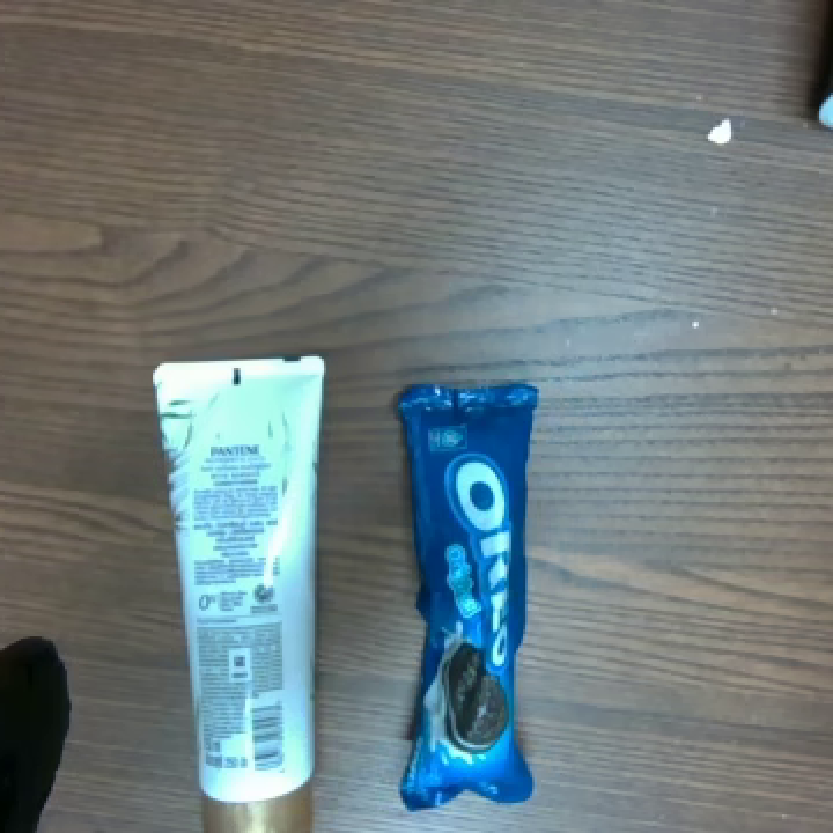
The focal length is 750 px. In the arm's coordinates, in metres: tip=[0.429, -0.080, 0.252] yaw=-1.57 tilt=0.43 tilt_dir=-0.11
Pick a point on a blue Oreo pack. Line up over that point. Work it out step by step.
Blue Oreo pack: pixel (466, 426)
Spot straight below the gripper: (425, 479)
Offset right in the picture ≈ 0.018 m
Offset up in the picture ≈ 0.023 m
Picture right, in the arm's axes = (cos(yaw), sin(yaw)) = (cos(-1.57), sin(-1.57)) = (0.001, -1.000)
Picture up, in the arm's axes = (-sin(yaw), cos(yaw)) = (1.000, 0.001)
Move = offset right × picture right + offset up × picture up = 0.018 × (0.001, -1.000) + 0.023 × (1.000, 0.001) = (0.023, -0.018) m
New position = tip + move = (0.429, -0.080) + (0.023, -0.018) = (0.452, -0.098) m
Distance to move = √(0.023² + (-0.018)²) = 0.029 m
Lined up before moving (within 0.02 m)? 0.029 ≥ 0.02, so no
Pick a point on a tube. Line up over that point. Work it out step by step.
Tube: pixel (241, 406)
Spot straight below the gripper: (425, 479)
Offset right in the picture ≈ -0.083 m
Offset up in the picture ≈ 0.031 m
Picture right, in the arm's axes = (cos(yaw), sin(yaw)) = (cos(-1.57), sin(-1.57)) = (0.001, -1.000)
Picture up, in the arm's axes = (-sin(yaw), cos(yaw)) = (1.000, 0.001)
Move = offset right × picture right + offset up × picture up = -0.083 × (0.001, -1.000) + 0.031 × (1.000, 0.001) = (0.031, 0.083) m
New position = tip + move = (0.429, -0.080) + (0.031, 0.083) = (0.460, 0.003) m
Distance to move = √(0.031² + 0.083²) = 0.089 m
Lined up before moving (within 0.02 m)? 0.089 ≥ 0.02, so no
